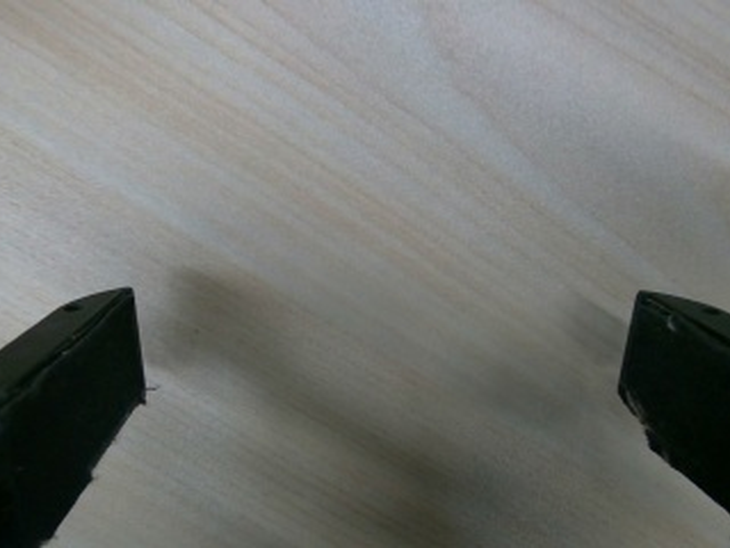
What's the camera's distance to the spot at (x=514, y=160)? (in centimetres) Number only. 10.0
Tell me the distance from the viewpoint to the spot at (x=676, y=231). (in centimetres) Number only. 10.3
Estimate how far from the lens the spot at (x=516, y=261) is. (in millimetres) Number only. 102
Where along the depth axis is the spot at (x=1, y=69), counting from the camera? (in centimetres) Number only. 9.4
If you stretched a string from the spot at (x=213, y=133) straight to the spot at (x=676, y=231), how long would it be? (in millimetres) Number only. 95
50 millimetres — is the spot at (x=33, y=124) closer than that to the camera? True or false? False.
